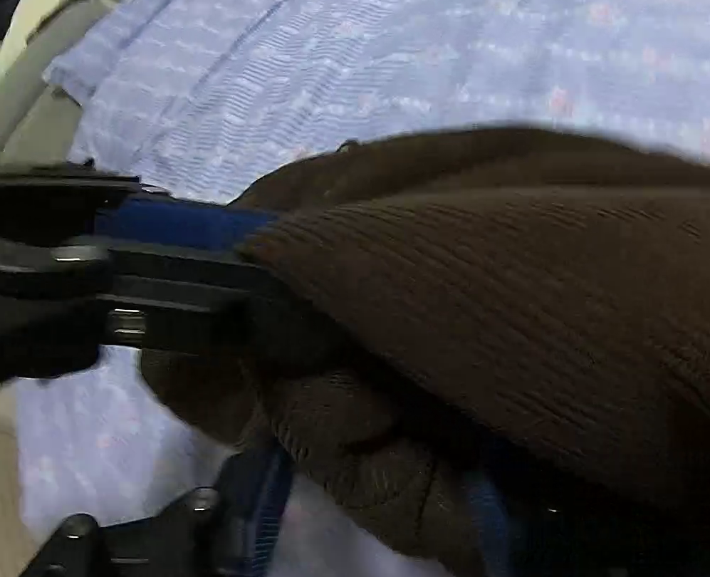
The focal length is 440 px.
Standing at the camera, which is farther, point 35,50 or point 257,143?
point 35,50

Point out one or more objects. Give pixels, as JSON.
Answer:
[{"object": "pants", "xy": [618, 308]}]

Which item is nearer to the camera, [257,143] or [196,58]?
[257,143]

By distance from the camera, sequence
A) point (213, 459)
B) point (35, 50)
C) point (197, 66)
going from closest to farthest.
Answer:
point (213, 459) < point (197, 66) < point (35, 50)

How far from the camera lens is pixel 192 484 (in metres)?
0.22

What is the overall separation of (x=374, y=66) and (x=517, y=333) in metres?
0.29

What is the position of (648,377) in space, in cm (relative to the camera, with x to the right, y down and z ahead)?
(5.7, 1.7, 7.1)

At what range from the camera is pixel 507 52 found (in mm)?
235

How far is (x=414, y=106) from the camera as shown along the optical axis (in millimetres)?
257

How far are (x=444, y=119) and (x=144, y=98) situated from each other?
22.64 inches

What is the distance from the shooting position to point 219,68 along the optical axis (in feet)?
1.85

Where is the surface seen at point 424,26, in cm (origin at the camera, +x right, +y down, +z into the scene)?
(5.3, -21.0, 30.4)

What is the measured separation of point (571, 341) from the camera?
0.08 metres

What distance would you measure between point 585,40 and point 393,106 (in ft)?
0.43

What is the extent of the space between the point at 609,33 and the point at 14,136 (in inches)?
46.23

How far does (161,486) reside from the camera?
0.782 ft

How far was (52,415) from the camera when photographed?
0.38m

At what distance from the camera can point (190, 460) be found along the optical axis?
0.23 meters
